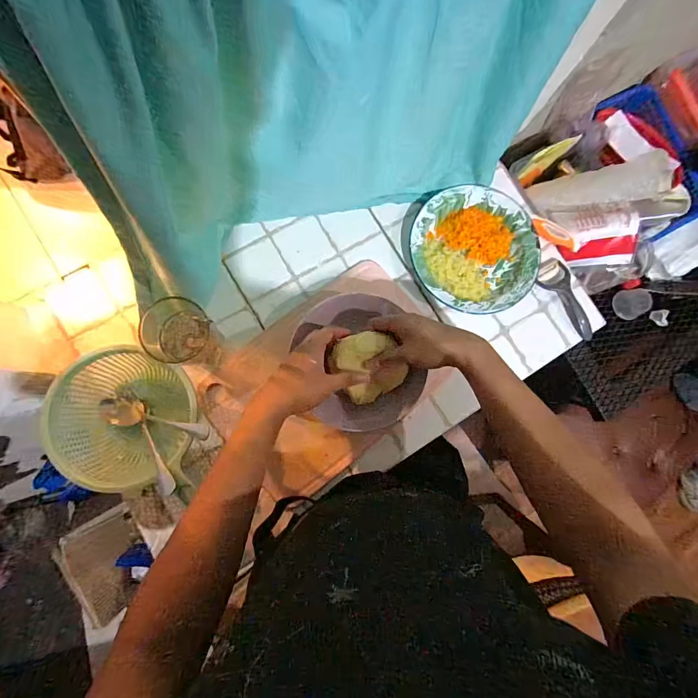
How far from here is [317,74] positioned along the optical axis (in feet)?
1.018

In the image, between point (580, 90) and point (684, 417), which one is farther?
point (684, 417)

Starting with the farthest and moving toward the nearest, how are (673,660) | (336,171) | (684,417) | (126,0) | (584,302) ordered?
(684,417), (584,302), (336,171), (673,660), (126,0)

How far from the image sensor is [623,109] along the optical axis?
2.682 ft

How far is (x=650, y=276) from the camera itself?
0.837 m

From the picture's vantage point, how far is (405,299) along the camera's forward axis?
59.2 centimetres

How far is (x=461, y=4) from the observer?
1.048 feet

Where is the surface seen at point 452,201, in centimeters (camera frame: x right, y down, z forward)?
(17.2, -24.2, 62.2)

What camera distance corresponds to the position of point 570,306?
2.033 feet

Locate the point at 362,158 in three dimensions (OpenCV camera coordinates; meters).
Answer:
(0.016, -0.211, 0.426)

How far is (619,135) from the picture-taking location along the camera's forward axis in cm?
81.1

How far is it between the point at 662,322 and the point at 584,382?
21.8 centimetres

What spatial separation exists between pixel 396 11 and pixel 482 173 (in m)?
0.363

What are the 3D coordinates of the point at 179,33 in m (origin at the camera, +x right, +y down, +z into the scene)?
(-0.096, -0.179, 0.224)

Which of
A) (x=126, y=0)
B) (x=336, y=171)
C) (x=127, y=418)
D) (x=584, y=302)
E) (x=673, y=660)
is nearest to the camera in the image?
(x=126, y=0)

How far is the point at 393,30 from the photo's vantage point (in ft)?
0.970

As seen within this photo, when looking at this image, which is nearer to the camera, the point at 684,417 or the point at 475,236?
the point at 475,236

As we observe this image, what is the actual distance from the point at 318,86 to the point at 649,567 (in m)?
0.486

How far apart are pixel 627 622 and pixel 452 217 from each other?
56.3cm

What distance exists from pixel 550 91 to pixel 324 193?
0.451 m

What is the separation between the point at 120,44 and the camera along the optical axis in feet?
0.664

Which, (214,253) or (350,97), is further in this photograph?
(214,253)

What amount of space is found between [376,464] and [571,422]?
0.960 m
